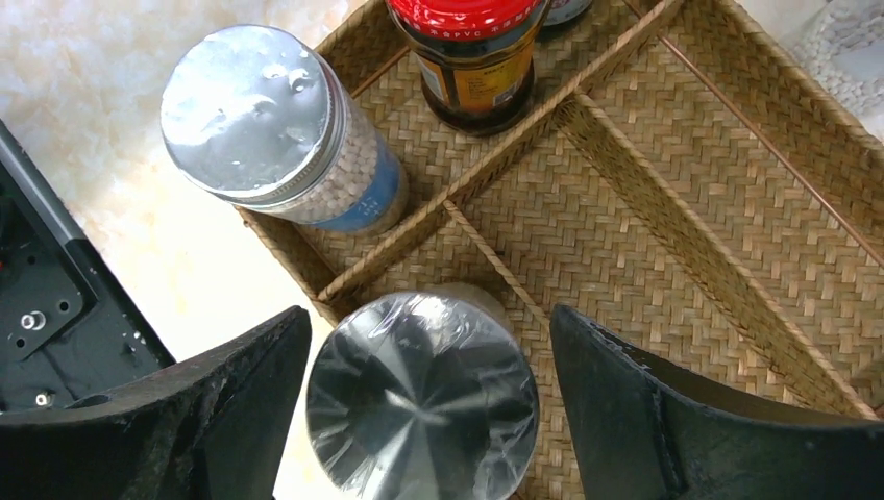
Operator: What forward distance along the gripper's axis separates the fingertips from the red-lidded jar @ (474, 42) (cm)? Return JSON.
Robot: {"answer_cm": 8.0}
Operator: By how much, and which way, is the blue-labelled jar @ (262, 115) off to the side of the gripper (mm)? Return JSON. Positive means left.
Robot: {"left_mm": 52}
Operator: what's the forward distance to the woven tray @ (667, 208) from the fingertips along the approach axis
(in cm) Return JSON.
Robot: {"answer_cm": 8.6}
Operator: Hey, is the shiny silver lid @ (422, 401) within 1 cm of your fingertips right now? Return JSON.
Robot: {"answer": false}
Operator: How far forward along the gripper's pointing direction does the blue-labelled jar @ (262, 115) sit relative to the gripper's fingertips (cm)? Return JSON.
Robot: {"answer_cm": 4.2}
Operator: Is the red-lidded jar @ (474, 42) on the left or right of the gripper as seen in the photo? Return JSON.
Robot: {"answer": "right"}
